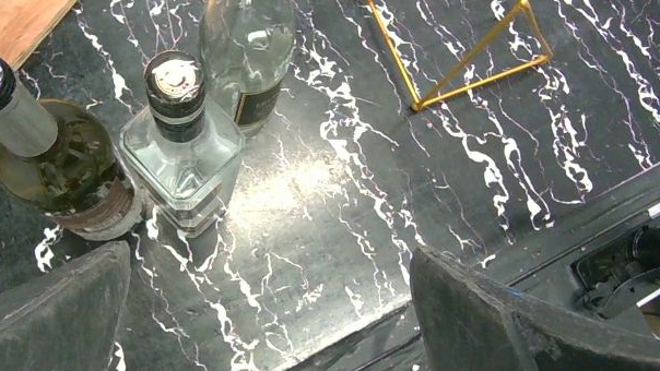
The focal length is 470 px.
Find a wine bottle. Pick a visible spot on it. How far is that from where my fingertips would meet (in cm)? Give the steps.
Where the fingertips would meet: pixel (267, 254), depth ≈ 14.9 cm
Wine bottle: pixel (57, 168), depth ≈ 28.3 cm
Forward = object depth − fingertip depth = 28.3 − 14.9 = 13.4 cm
Right of the fingertips ≈ -12.9 cm
Down from the fingertips ≈ -3.5 cm
Distance = √(forward² + right² + down²) = √(13.4² + (-12.9)² + (-3.5)²) = 18.9 cm
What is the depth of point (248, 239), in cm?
49.0
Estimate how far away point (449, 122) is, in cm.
55.3
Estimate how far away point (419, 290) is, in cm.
14.2
